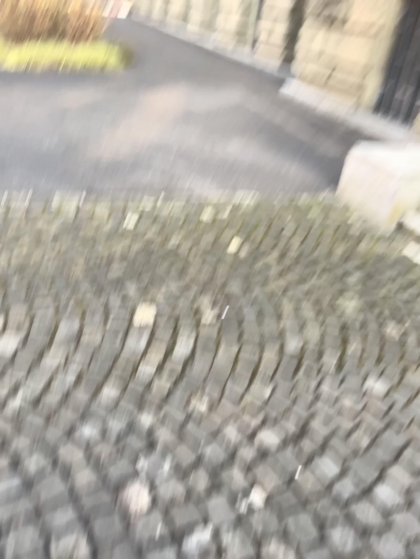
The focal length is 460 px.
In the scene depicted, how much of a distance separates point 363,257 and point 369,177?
0.83 meters

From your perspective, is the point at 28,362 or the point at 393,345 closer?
the point at 28,362

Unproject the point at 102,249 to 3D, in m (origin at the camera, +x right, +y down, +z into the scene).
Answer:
(-0.59, -0.14, 2.56)

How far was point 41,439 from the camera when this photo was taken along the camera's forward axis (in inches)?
58.6

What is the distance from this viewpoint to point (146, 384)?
175 centimetres

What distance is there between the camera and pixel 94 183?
418 centimetres

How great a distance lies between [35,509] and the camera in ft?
4.33

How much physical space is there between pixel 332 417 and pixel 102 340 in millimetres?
953

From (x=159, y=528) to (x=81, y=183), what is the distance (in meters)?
3.37

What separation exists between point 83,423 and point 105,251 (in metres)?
1.18

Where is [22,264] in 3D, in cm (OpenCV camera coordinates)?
(-95, -5, 235)

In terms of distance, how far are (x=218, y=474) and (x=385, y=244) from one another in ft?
6.03

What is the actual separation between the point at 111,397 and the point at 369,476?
930 millimetres

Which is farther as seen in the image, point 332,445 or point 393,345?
point 393,345

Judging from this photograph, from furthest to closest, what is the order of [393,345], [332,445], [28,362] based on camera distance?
[393,345]
[28,362]
[332,445]

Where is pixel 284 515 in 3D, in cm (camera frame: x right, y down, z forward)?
(23, 75, 143)

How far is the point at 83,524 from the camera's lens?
4.19 ft

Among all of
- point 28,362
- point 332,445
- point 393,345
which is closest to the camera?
point 332,445

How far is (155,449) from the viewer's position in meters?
1.52

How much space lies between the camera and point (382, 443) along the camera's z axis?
5.32 feet

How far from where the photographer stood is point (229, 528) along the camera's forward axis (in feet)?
4.31

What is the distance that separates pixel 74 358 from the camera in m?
1.84
